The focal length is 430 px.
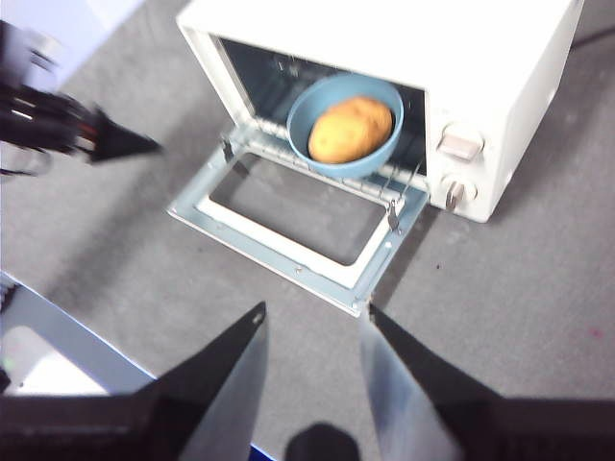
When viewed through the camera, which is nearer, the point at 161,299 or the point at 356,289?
the point at 356,289

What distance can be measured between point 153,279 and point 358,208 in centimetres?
28.3

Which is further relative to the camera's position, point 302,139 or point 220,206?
point 220,206

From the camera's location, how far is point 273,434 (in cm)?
44.0

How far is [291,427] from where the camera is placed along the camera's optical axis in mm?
439

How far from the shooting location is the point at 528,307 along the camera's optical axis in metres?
0.443

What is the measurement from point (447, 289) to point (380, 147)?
0.171 meters

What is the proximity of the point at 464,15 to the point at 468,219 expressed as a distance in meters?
0.224

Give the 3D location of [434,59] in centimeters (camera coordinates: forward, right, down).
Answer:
(35.5, 9.8, -13.9)

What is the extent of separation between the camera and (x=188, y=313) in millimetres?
531

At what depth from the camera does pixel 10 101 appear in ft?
1.309

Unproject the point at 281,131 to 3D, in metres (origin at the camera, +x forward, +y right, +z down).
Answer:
(0.566, -0.045, -0.128)

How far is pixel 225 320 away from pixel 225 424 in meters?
0.443

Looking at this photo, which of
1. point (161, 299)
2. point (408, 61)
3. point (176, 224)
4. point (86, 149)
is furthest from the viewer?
point (176, 224)

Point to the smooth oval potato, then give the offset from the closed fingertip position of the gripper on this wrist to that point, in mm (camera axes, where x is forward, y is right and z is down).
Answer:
(352,129), offset (301, 37, -126)

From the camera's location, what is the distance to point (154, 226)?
61.2cm

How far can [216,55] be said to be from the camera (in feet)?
1.618

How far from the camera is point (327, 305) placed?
0.498 meters
